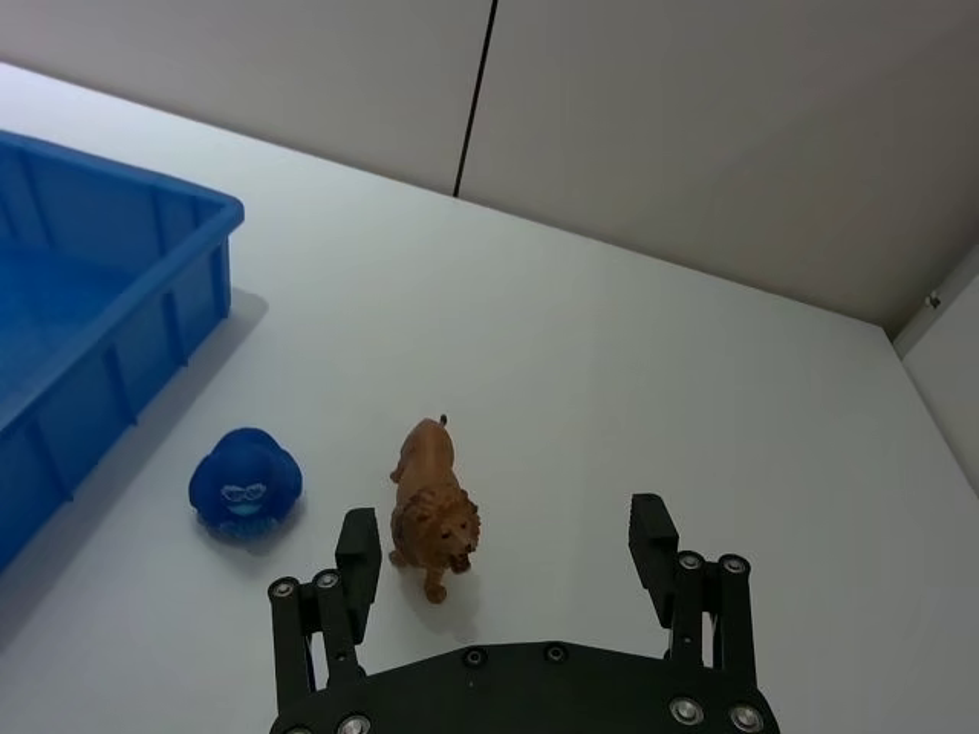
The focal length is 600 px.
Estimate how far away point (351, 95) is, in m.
0.536
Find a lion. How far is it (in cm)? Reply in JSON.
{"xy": [432, 505], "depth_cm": 22.3}
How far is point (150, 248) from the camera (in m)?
0.364
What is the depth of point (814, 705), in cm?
27.2
